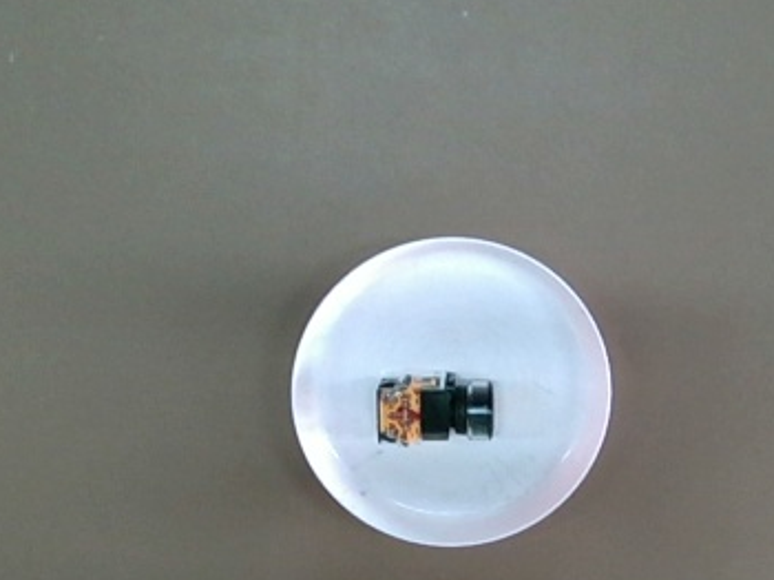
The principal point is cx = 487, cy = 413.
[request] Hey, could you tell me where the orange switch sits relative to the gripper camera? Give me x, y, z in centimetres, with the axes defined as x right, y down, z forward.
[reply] -2.8, -0.1, 47.9
